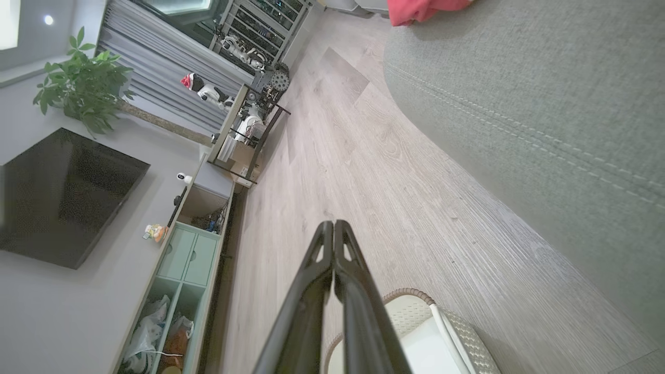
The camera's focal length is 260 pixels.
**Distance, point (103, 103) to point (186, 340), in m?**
2.82 m.

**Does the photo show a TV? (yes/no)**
Yes.

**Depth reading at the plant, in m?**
2.77 m.

